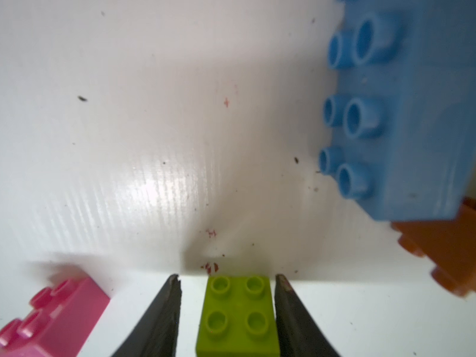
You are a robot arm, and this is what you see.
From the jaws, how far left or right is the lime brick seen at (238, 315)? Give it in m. 0.004 to the right
